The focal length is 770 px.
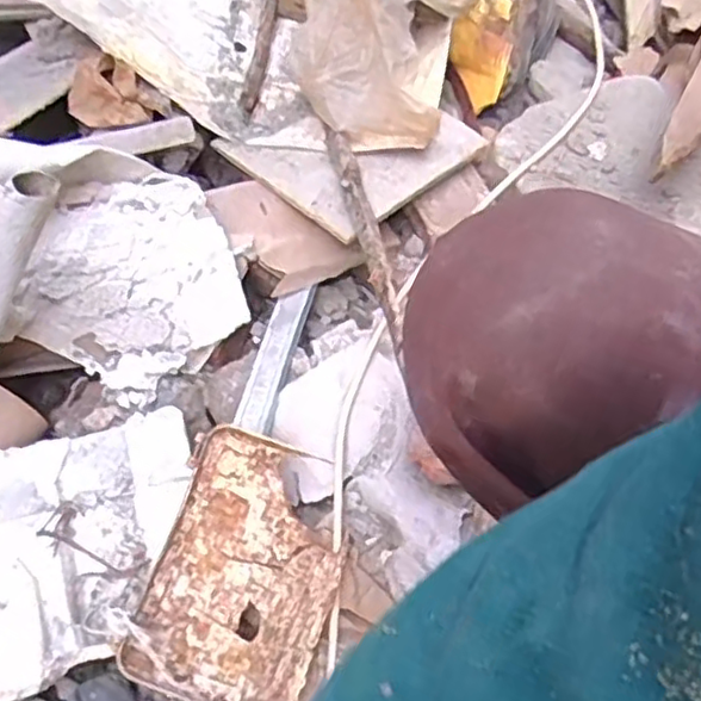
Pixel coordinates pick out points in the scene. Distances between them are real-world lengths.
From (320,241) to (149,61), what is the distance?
24.9 cm

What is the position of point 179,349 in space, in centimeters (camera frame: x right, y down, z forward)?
(-15.1, -0.1, 68.1)

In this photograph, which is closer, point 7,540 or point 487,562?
point 487,562

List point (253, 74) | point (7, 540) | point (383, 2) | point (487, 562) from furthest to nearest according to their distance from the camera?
point (253, 74), point (383, 2), point (7, 540), point (487, 562)

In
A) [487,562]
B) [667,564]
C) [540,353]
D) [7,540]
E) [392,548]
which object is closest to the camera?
[667,564]

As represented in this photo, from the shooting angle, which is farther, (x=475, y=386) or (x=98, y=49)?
(x=98, y=49)

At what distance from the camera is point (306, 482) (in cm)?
65.0

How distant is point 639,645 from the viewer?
15.0 cm

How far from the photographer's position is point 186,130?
701mm

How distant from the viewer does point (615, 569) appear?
15.7 cm

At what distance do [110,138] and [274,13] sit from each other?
26.0 centimetres

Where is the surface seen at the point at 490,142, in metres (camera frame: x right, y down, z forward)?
(0.140, -0.208, 0.757)

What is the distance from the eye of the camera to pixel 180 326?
0.672 meters

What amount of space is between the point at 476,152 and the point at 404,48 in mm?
118

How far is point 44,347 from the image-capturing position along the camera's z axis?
2.154 feet

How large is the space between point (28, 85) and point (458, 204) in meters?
0.409

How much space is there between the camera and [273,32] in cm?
83.3

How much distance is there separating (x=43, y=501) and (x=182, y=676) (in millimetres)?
165

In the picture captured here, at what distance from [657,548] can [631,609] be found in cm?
1.3

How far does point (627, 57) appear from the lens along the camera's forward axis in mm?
798

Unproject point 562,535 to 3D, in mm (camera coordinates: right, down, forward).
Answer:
(48, 42, 171)

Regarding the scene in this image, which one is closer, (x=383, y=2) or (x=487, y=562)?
(x=487, y=562)

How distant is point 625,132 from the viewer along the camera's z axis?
2.426 ft
